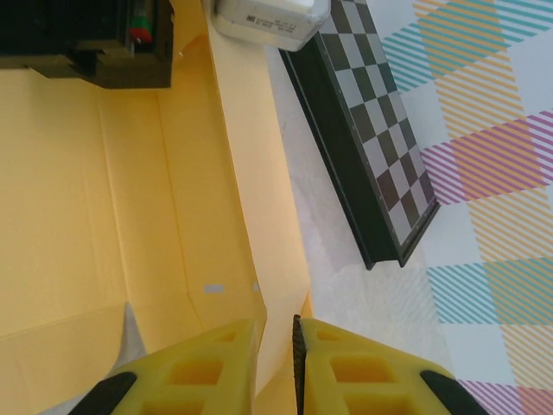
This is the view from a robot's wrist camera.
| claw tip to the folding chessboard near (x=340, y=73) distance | 32.0 centimetres |
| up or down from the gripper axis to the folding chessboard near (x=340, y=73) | up |
